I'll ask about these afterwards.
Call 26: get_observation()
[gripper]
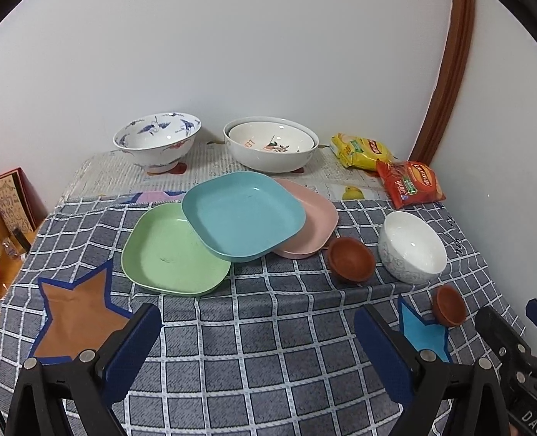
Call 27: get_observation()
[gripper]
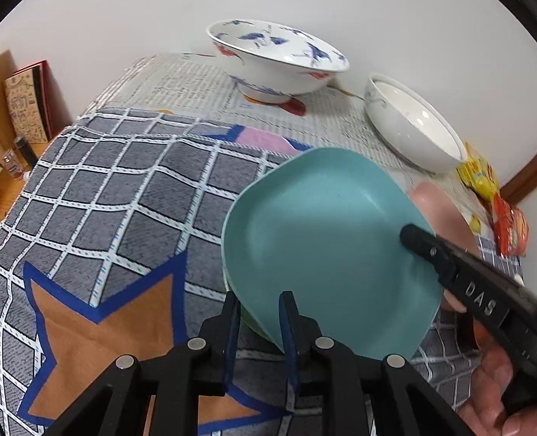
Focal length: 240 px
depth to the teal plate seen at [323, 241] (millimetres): 154
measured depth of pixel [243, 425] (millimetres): 103
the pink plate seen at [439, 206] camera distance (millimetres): 247
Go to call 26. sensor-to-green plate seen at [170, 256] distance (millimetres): 293
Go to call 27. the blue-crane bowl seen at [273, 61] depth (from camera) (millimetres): 189
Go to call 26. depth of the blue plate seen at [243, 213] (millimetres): 323
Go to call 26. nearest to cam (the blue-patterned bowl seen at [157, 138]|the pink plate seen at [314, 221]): pink plate
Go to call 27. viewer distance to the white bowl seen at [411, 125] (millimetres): 232
